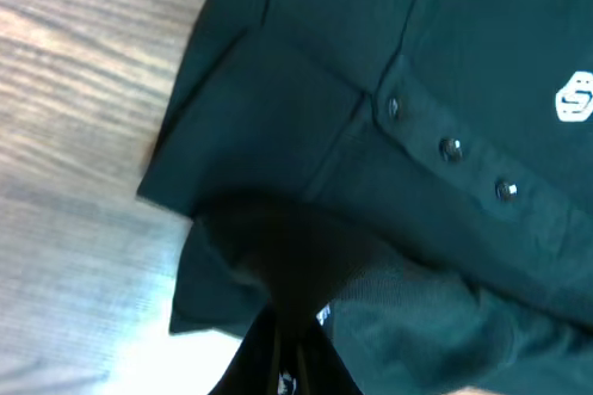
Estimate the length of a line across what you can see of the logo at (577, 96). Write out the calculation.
Physical span ≈ 2.4 cm
Endpoints: (577, 72), (577, 121)
Span in the image = 121 - 72 = 49 px
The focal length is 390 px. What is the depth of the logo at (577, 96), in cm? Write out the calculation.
Depth = focal length * physical span / span in the image = 390 * 2.4 / 49 = 19.1 cm
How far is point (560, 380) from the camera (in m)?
0.242
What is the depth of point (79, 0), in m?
0.152
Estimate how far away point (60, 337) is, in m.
0.194
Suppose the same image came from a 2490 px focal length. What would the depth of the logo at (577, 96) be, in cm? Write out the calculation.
Depth = focal length * physical span / span in the image = 2490 * 2.4 / 49 = 122.0 cm
